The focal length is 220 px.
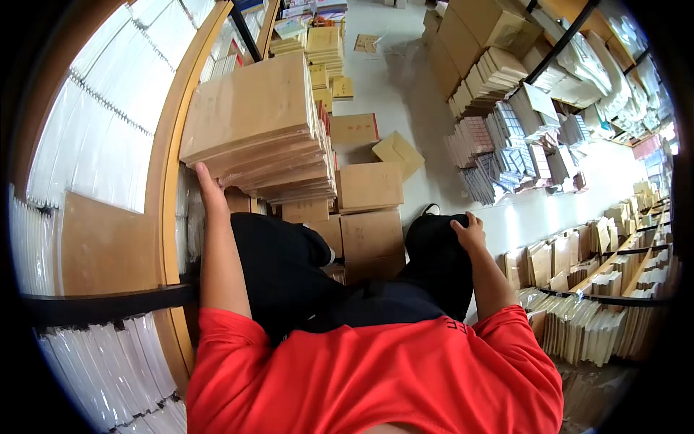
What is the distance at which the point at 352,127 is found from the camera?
45.09 inches

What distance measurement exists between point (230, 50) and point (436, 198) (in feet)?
4.067

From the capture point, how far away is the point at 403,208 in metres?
1.138

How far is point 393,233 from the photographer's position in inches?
36.34

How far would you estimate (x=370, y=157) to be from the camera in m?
1.150

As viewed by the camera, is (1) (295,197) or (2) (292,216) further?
(2) (292,216)

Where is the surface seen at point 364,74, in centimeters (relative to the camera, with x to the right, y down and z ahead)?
(11.1, -95.0, 141.4)

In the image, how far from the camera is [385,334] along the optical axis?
28.2 centimetres

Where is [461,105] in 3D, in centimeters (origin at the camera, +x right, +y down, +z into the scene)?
(68.2, -60.4, 113.1)

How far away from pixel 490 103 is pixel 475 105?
0.320ft

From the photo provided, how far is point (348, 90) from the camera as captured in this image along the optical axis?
128.9 cm

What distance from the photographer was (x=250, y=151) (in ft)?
1.260

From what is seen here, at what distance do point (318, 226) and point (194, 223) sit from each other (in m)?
0.549

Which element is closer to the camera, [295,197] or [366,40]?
[295,197]

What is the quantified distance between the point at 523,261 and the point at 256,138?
1.443 m

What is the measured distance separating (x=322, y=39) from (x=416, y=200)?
1.106m

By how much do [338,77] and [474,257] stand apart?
4.340 feet

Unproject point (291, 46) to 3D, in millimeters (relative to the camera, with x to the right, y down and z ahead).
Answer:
(-313, -858, 947)

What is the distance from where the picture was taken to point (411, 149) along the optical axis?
3.839 feet

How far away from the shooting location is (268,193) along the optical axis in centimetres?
75.4
